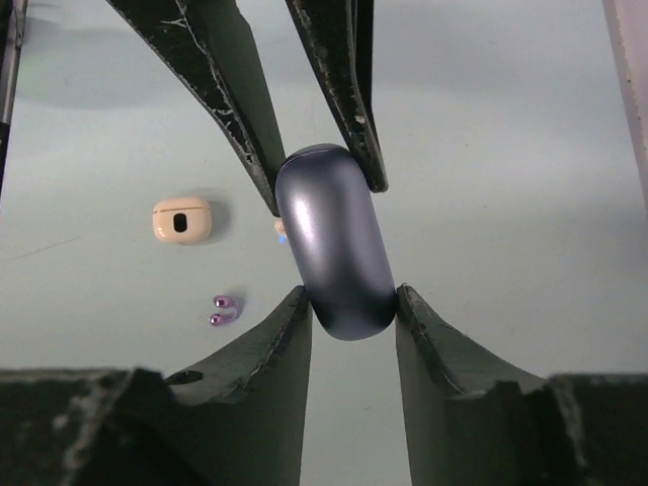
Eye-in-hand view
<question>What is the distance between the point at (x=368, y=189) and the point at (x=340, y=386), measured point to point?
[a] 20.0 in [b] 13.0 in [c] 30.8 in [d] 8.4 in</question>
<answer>[b] 13.0 in</answer>
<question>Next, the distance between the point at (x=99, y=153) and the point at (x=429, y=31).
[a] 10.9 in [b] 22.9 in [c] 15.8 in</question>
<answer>[c] 15.8 in</answer>
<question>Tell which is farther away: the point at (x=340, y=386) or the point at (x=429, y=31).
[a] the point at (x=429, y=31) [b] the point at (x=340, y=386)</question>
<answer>[a] the point at (x=429, y=31)</answer>
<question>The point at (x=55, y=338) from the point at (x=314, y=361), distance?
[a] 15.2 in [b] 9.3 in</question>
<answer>[b] 9.3 in</answer>
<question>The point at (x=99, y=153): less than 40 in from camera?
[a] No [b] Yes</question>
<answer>[b] Yes</answer>
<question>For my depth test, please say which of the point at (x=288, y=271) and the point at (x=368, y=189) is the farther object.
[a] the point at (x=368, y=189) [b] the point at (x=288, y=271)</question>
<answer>[b] the point at (x=288, y=271)</answer>
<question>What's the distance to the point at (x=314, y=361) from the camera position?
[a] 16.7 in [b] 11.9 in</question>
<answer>[a] 16.7 in</answer>
